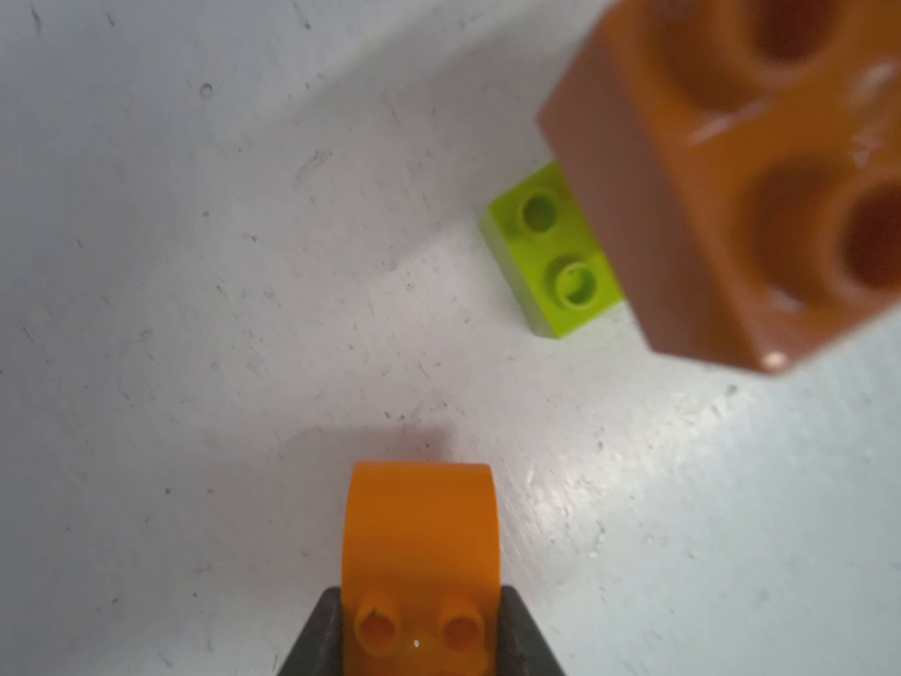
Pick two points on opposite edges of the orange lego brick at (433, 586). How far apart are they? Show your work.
Real size ≈ 3.0 cm
Edge pixels: (341, 586), (499, 586)
Size in the image = 499 − 341 = 158 px
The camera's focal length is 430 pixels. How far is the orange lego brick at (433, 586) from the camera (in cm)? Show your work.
Depth = focal length × real size ÷ size in the image = 430 × 3.0 ÷ 158 = 8.2 cm
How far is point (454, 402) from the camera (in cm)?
11.2
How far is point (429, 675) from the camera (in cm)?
8.0
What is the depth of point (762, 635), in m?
0.114
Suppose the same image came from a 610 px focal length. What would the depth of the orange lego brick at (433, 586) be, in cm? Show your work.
Depth = focal length × real size ÷ size in the image = 610 × 3.0 ÷ 158 = 11.6 cm
